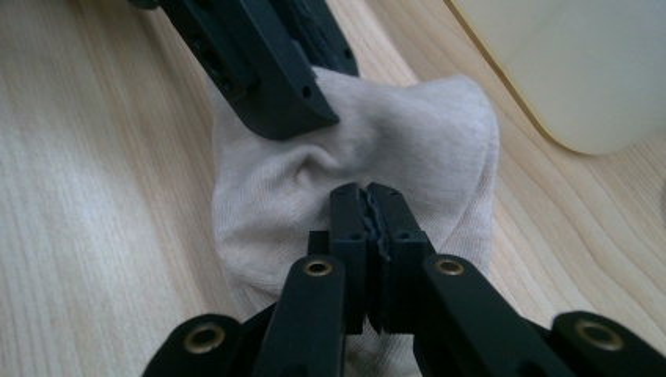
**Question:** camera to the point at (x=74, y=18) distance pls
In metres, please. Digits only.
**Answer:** 0.129

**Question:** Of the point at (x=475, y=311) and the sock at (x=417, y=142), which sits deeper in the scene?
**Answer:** sock at (x=417, y=142)

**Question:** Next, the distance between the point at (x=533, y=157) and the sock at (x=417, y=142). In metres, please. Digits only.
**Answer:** 0.094

